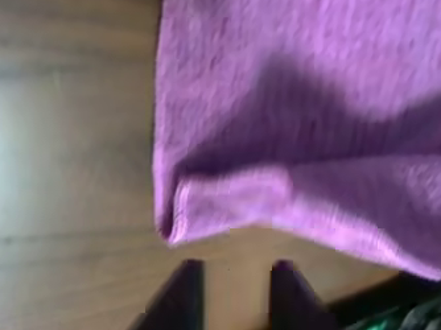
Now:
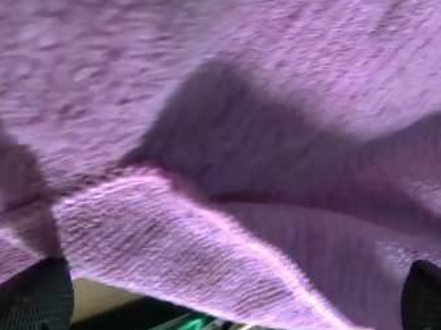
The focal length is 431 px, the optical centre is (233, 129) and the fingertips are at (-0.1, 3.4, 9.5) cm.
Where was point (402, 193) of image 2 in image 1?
out of view
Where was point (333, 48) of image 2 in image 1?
[360, 14]
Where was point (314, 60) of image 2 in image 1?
[350, 26]
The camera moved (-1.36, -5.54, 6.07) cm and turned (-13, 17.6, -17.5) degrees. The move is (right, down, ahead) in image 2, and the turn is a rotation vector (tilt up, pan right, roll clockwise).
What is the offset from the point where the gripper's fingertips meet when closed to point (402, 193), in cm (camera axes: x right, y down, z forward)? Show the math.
In image 1: out of view, so can't triangulate
Depth ~ 21.4 cm
Right of the camera = (x - centre x) * depth / focal length = (402 - 233) * 21.4 / 431 = 8.4 cm
Down from the camera = (y - centre y) * depth / focal length = (193 - 129) * 21.4 / 431 = 3.2 cm
Offset = (right, down, depth) - fingertips = (8.4, 3.2, 21.4) - (-0.1, 3.4, 9.5) = (8.5, -0.2, 11.9) cm
Between the fingers? no
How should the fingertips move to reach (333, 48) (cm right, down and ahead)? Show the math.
In image 1: (360, 14)
Lens distortion: small
Without the rotation = (360, 14) rotated by (13, -17.6, 17.5) degrees = (274, -63)
Shift in y = -63 - 48 = -111 px
Pixels from centre = -63 - 129 = -192 px
Depth = (focal length * move down - pixels from centre * move ahead) / shift = (431 * (-5.54) - (-192) * 6.07) / (-111) = (-2387.74 - (-1165.44)) / (-111) = -1222.3 / (-111) = 11.0 cm
Right of the camera = (x - centre x) * depth / focal length = (333 - 233) * 11.0 / 431 = 2.6 cm
Down from the camera = (y - centre y) * depth / focal length = (48 - 129) * 11.0 / 431 = -2.1 cm
Offset = (right, down, depth) - fingertips = (2.6, -2.1, 11.0) - (-0.1, 3.4, 9.5) = (2.7, -5.5, 1.5) cm
Between the fingers? no
